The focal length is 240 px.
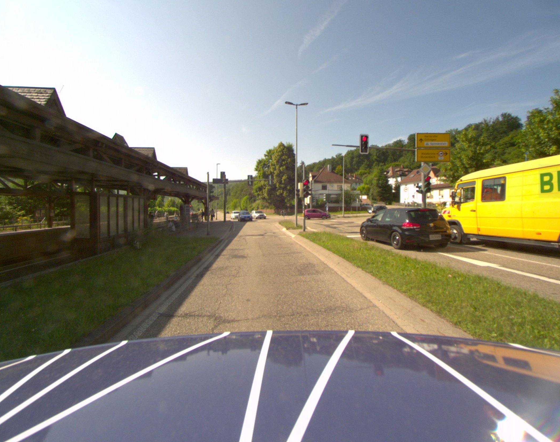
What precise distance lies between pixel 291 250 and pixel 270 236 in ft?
17.1

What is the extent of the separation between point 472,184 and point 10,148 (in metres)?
12.9

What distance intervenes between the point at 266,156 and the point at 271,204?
1707 centimetres

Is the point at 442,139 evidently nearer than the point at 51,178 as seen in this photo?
No

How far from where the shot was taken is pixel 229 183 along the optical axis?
31.1 metres

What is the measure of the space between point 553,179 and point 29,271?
611 inches

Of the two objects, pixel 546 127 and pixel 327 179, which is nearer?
pixel 546 127

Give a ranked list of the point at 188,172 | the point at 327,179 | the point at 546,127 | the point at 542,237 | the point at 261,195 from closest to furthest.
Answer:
the point at 542,237 < the point at 546,127 < the point at 188,172 < the point at 261,195 < the point at 327,179

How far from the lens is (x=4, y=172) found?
647 centimetres

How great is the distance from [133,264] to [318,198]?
53.5 metres

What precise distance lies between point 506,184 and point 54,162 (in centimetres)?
1260

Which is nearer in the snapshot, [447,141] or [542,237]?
[542,237]

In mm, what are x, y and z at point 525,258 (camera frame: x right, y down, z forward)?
(7218, 1090, 7492)

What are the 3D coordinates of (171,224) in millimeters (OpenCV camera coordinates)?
(-6607, 190, 14374)

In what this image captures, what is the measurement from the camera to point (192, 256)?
7964 mm

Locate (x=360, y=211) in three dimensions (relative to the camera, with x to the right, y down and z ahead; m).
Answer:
(17.01, -2.15, 51.84)

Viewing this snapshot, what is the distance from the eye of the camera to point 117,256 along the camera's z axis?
7.69 metres

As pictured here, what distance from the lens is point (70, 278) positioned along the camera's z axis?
5.72 metres

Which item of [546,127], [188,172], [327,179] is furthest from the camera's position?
[327,179]

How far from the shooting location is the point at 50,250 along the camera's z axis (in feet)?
44.8

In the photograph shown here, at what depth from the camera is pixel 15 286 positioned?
6.22m

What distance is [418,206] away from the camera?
6223 centimetres

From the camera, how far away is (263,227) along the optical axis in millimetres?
21948
